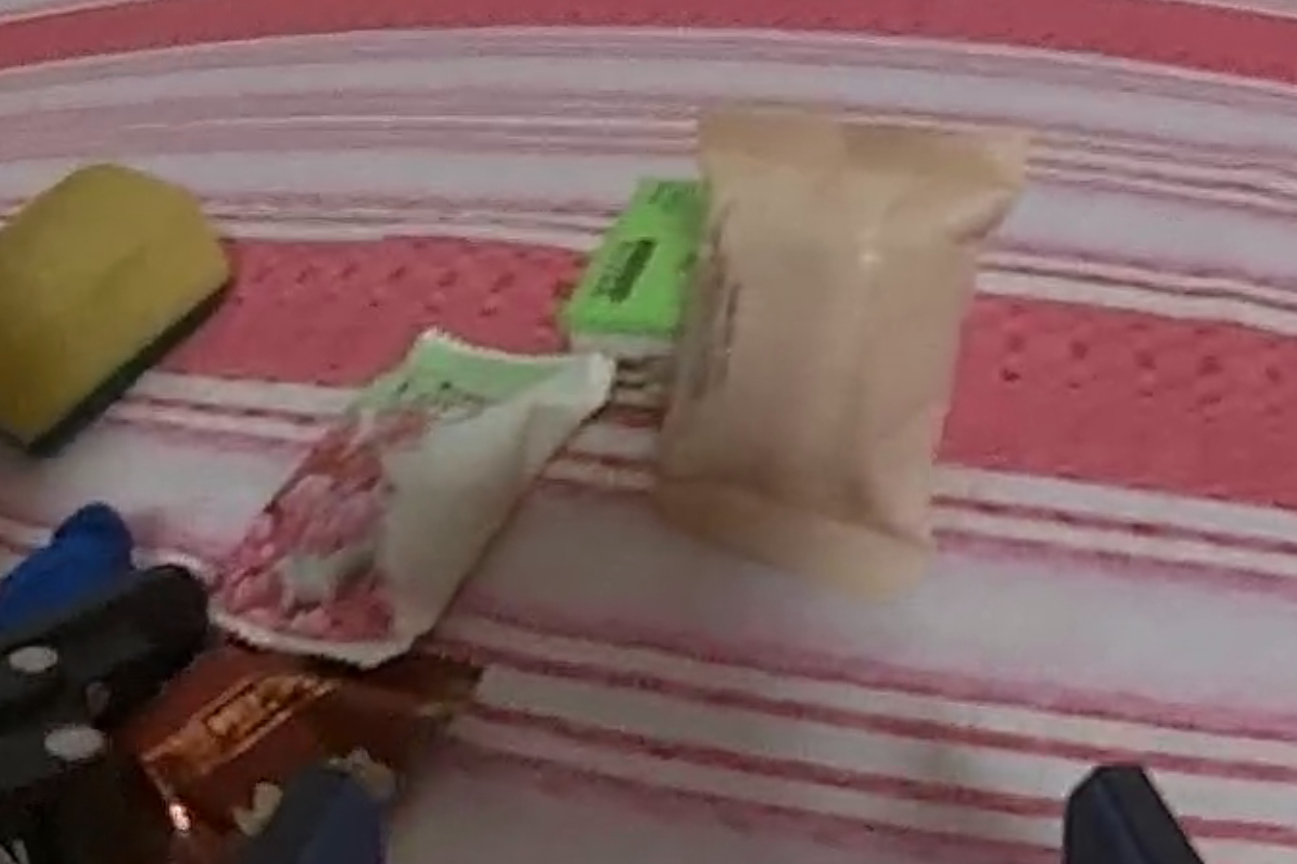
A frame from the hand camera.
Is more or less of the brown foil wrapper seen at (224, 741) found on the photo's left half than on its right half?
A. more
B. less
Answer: A. more
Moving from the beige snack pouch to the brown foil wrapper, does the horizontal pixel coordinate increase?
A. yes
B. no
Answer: B. no
